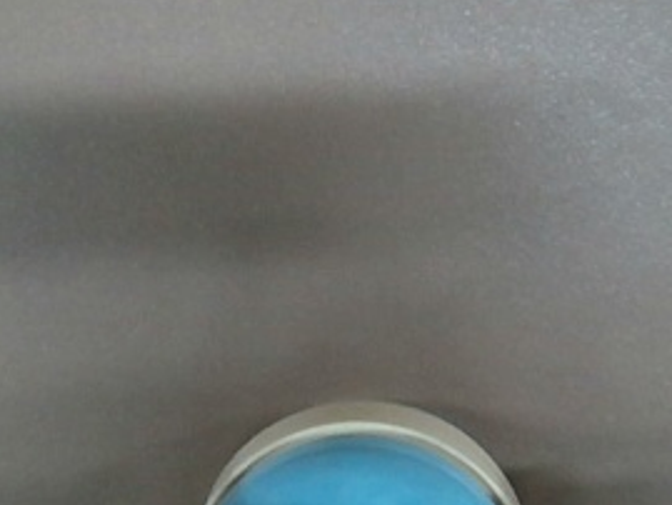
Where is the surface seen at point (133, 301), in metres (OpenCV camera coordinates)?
(-0.037, 0.009, 0.184)

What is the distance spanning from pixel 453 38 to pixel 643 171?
42 mm

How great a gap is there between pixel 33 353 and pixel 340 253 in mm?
61

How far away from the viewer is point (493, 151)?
175mm

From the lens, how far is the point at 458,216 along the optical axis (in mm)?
177

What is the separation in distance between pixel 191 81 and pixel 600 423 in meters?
0.099

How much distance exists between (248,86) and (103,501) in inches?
3.28

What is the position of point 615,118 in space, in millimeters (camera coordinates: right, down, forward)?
(51, -24, 173)

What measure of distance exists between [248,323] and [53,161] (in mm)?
47

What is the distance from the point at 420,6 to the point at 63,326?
0.089 meters

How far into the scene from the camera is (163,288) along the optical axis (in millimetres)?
183

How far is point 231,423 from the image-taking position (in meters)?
0.186

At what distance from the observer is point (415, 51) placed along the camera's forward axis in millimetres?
174

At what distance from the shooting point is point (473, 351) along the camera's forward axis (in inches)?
7.10

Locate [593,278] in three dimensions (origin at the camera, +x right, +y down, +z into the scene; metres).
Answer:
(0.048, 0.005, 0.177)

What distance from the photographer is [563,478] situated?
182mm

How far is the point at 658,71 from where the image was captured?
171 millimetres

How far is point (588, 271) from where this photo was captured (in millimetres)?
177
